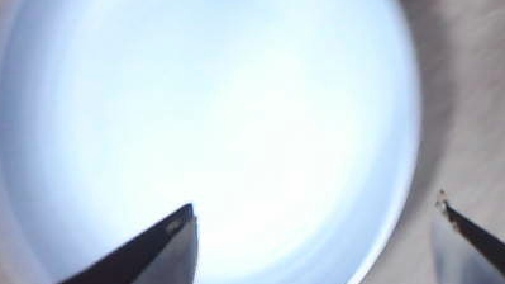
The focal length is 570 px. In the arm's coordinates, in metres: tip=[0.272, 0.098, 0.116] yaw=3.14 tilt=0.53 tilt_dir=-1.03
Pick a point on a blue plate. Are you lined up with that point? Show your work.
Blue plate: pixel (198, 112)
Where the gripper would land: (382, 192)
Offset right in the picture: about -0.084 m
Offset up in the picture: about 0.033 m
Picture right, in the arm's axes = (cos(yaw), sin(yaw)) = (cos(3.14), sin(3.14)) = (-1.000, 0.002)
Picture up, in the arm's axes = (-sin(yaw), cos(yaw)) = (-0.002, -1.000)
Move = offset right * picture right + offset up * picture up = -0.084 * (-1.000, 0.002) + 0.033 * (-0.002, -1.000) = (0.084, -0.033) m
Target = tip + move = (0.272, 0.098) + (0.084, -0.033) = (0.356, 0.065) m
Length of the move = sqrt(0.084^2 + (-0.033)^2) = 0.090 m
Lined up (within 0.02 m)? 0.090 >= 0.02, so no
